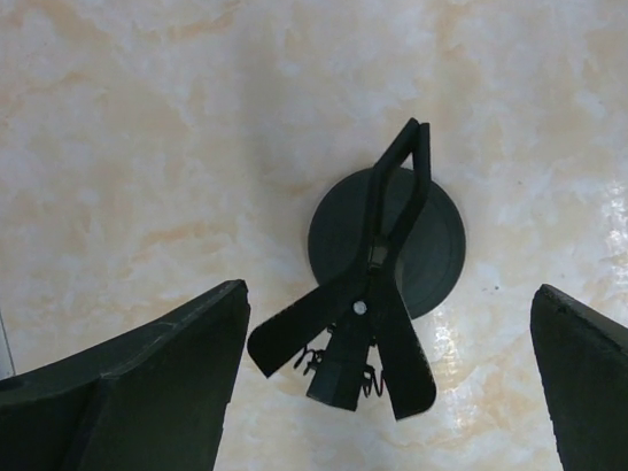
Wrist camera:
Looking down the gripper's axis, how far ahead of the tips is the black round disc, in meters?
Around 0.125 m.
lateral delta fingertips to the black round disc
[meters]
Right by 0.032 m.
